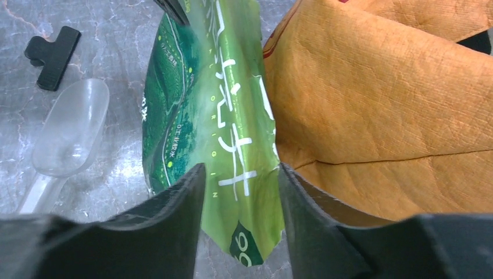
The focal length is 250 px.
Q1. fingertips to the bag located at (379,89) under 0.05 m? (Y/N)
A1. N.

